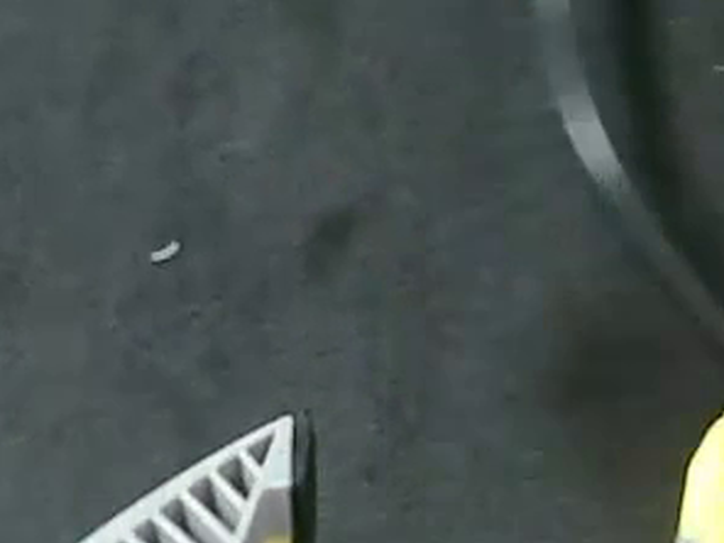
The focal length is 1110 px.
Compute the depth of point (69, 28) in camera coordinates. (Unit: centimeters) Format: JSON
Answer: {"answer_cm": 19.7}
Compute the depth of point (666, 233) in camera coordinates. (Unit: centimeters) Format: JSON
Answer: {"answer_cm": 15.4}
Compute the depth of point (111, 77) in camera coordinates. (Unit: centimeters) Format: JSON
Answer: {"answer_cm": 19.2}
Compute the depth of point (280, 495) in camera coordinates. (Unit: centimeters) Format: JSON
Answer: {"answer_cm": 11.3}
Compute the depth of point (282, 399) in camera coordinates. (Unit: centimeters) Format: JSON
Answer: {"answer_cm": 17.3}
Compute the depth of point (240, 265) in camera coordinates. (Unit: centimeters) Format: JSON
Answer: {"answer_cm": 17.8}
